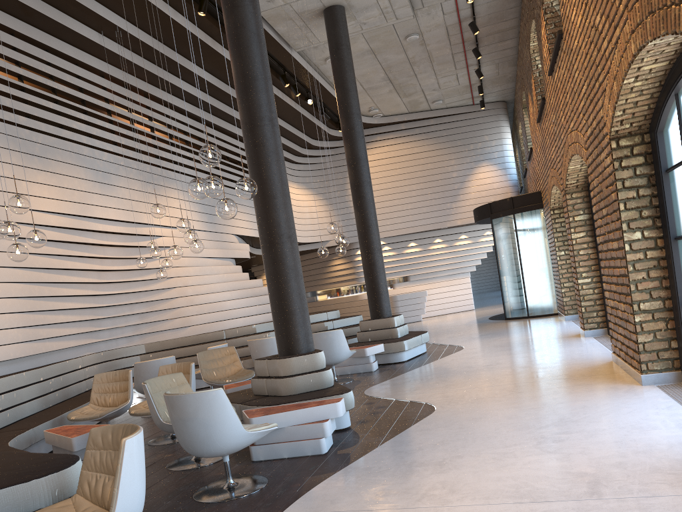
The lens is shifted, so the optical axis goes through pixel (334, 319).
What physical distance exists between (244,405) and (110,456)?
2.59 meters

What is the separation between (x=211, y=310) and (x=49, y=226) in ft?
12.0

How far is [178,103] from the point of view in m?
11.2

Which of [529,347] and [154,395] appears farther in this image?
[529,347]

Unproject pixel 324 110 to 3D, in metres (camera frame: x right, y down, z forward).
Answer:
(-0.25, -5.41, 15.19)

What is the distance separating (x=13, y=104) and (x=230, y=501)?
20.1 ft

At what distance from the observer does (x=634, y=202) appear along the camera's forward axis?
5.16m

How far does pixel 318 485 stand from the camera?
12.9ft

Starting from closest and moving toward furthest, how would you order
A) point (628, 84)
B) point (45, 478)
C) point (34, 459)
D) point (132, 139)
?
1. point (45, 478)
2. point (34, 459)
3. point (628, 84)
4. point (132, 139)

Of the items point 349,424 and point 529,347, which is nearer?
point 349,424

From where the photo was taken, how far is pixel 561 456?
373cm

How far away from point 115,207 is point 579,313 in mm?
7377

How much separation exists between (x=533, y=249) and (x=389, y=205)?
5755mm

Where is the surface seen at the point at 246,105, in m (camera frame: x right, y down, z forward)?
(-0.85, -2.09, 5.73)

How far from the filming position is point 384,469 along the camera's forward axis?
13.2ft

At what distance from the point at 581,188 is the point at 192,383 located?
636 cm

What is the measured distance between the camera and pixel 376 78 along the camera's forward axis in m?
14.0

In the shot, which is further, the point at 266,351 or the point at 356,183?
the point at 356,183

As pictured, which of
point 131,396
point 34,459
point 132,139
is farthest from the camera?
point 132,139

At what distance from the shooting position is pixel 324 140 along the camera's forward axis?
1735 centimetres

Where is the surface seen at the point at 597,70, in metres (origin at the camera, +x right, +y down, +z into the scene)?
(2.36, -2.23, 5.27)

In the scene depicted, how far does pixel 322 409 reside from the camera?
4.78 meters

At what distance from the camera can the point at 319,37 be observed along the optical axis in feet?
35.9
